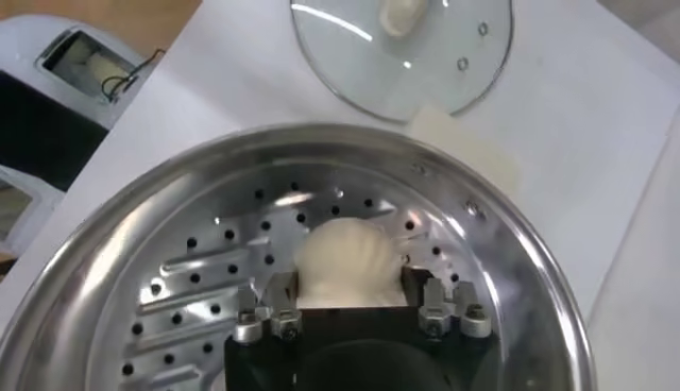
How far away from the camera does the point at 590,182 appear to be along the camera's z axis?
1.512 feet

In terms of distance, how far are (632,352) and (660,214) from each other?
189 mm

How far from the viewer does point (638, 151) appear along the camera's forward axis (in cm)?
47.8

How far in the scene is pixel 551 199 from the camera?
449 mm

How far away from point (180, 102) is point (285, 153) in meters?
0.200

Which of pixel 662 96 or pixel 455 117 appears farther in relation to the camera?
pixel 662 96

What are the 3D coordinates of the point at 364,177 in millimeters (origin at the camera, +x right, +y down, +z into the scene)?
(17, -18, 261)

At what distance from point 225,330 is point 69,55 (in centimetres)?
100.4

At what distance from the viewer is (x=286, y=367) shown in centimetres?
13.4

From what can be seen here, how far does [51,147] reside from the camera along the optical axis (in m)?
0.727

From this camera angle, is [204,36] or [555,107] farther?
[555,107]

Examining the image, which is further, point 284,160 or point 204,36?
point 204,36

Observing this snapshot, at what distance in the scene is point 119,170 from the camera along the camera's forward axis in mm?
363

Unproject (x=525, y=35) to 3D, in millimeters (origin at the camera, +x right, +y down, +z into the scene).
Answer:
(244, -221, 462)

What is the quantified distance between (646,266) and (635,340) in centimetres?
9.8

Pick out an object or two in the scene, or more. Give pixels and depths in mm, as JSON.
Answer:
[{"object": "baozi", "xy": [350, 250], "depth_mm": 230}]

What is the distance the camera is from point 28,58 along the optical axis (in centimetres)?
81.1

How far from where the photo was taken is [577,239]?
1.478 feet
